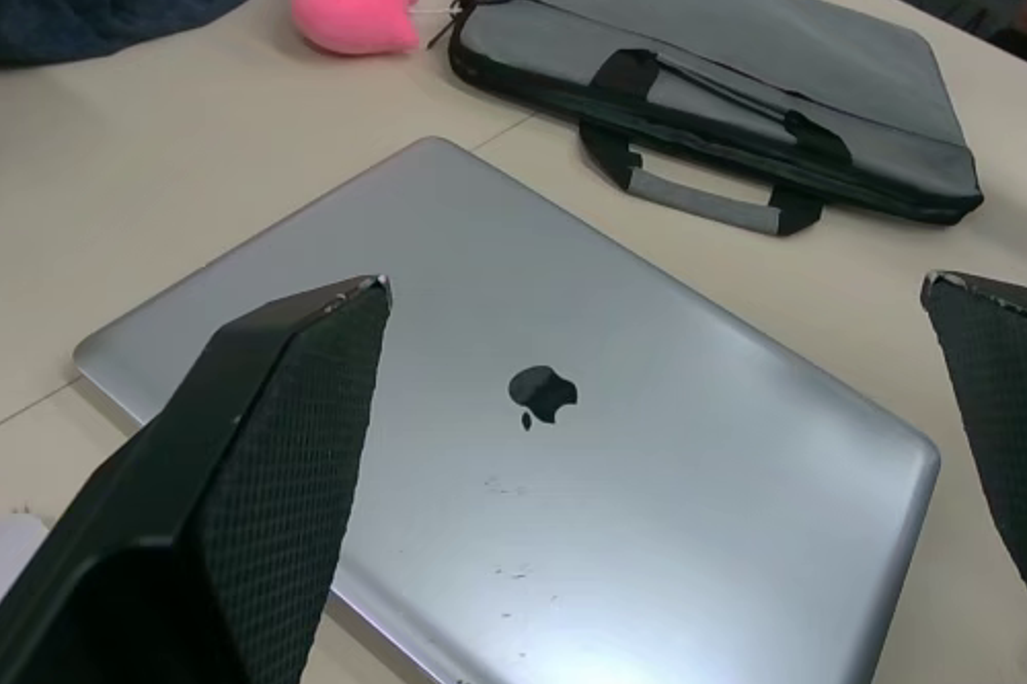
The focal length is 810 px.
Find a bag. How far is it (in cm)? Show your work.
Location: (685, 58)
Endpoints: (456, 4), (977, 183)
Size in pixels = √((977 − 456)² + (183 − 4)²) = 551 px
Physical size ≈ 39.2 cm
Distance = focal length × physical size / size in pixels = 810 × 39.2 / 551 = 57.6 cm
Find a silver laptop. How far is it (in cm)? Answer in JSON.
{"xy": [629, 516], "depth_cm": 32.2}
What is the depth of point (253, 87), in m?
0.49
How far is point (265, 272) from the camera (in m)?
0.38
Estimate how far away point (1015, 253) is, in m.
0.56
